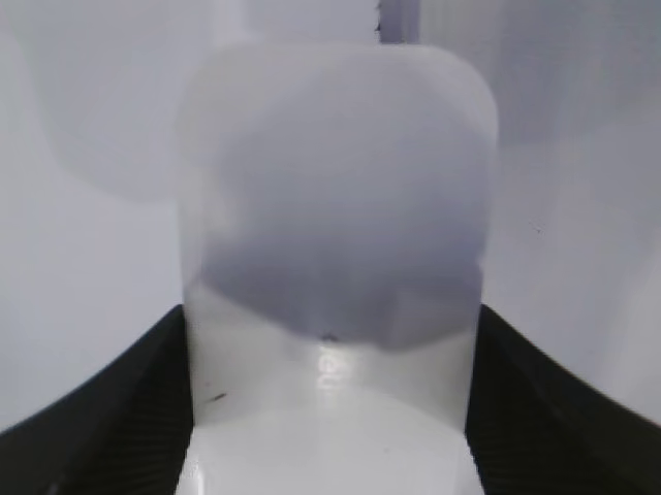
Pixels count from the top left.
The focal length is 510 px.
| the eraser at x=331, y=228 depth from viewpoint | 4 inches |
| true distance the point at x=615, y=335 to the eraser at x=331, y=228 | 10 inches |
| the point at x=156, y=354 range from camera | 4 inches |
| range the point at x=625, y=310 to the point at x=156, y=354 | 11 inches |
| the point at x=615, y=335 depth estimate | 12 inches |
